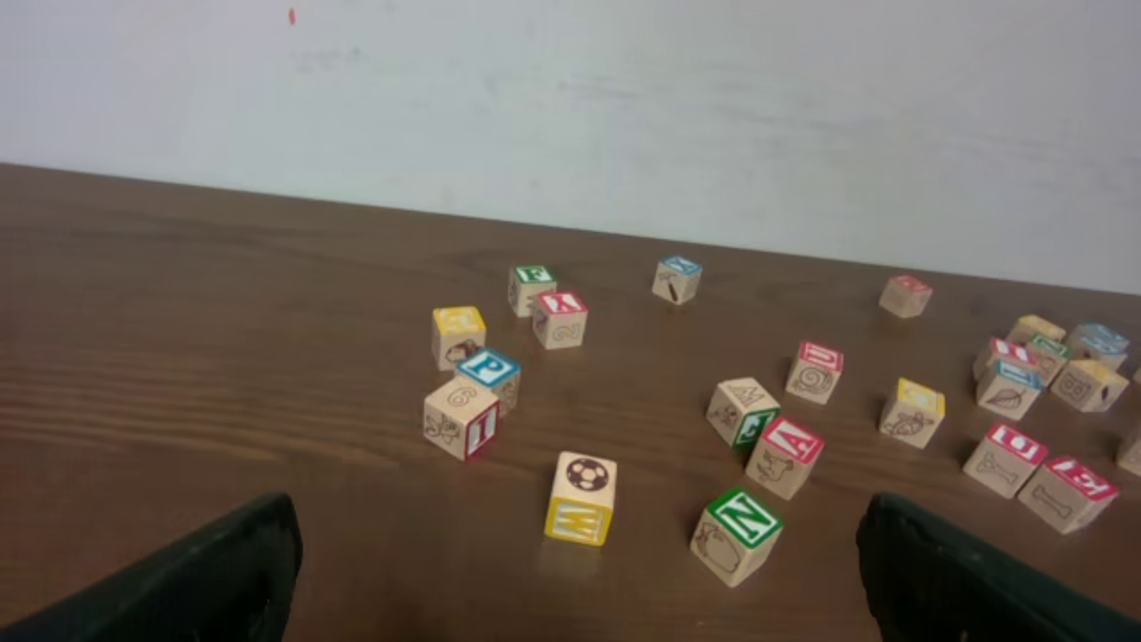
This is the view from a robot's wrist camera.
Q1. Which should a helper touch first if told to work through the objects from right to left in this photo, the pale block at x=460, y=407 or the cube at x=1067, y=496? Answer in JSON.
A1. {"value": "the cube"}

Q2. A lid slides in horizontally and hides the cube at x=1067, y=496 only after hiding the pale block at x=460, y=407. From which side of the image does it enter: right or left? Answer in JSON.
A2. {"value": "left"}

